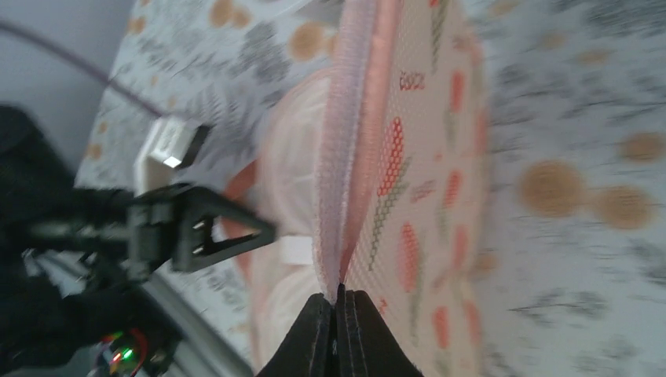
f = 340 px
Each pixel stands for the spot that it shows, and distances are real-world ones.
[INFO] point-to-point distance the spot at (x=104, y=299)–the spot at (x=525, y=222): 443 mm.
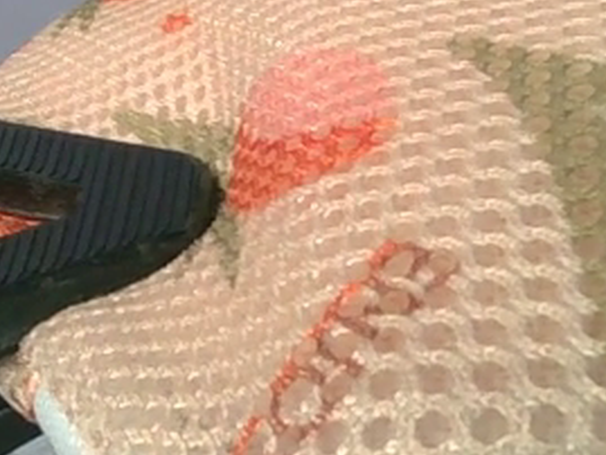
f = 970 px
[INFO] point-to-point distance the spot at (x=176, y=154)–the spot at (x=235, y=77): 12 mm.
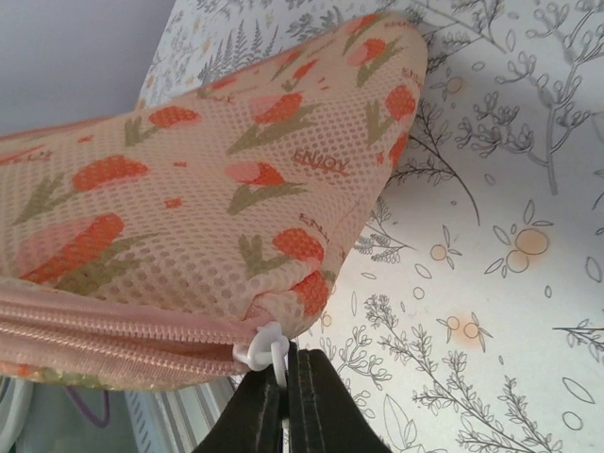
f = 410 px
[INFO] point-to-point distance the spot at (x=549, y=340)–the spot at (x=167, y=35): 594 mm.
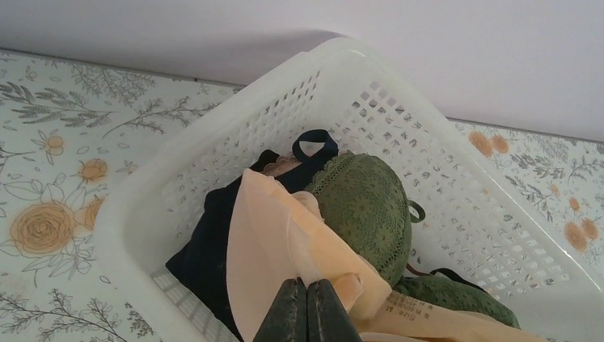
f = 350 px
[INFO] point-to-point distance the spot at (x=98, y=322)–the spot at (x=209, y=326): 101 mm.
